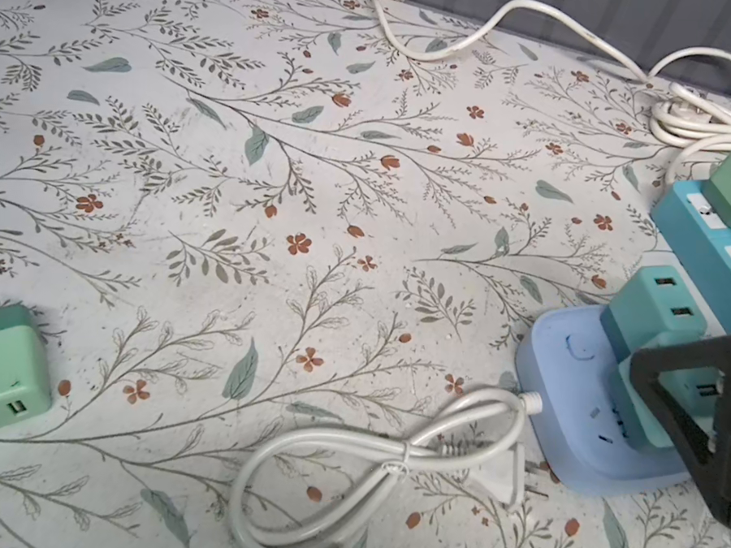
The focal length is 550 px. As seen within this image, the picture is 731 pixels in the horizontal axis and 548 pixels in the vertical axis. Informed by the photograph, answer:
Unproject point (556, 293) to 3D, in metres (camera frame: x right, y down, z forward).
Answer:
(0.132, 0.013, 0.363)

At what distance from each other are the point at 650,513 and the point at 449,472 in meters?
0.113

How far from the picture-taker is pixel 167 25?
474mm

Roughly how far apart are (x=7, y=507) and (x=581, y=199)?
1.311 feet

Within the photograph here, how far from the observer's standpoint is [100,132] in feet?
1.278

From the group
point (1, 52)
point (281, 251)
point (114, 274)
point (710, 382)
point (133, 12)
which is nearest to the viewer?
point (710, 382)

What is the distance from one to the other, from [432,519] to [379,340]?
3.81 inches

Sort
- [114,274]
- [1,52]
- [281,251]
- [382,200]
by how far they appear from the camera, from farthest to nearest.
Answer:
[1,52] → [382,200] → [281,251] → [114,274]

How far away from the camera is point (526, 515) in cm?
27.4

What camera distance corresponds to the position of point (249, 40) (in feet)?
1.577

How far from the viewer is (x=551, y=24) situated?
59.2cm

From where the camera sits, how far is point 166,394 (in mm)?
288

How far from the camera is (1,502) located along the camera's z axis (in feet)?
0.821

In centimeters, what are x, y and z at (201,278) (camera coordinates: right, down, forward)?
(-9.4, 0.3, 33.1)

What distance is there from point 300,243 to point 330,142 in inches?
3.90

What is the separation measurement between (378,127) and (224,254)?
0.167m

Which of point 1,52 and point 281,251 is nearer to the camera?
point 281,251

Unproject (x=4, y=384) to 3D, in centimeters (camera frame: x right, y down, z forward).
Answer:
(-15.6, 4.5, 25.4)

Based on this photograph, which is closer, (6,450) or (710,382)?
(710,382)

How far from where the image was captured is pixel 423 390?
0.307 meters

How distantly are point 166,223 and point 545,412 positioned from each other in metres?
0.248

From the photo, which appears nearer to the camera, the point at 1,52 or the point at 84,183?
the point at 84,183

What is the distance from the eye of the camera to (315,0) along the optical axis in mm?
537
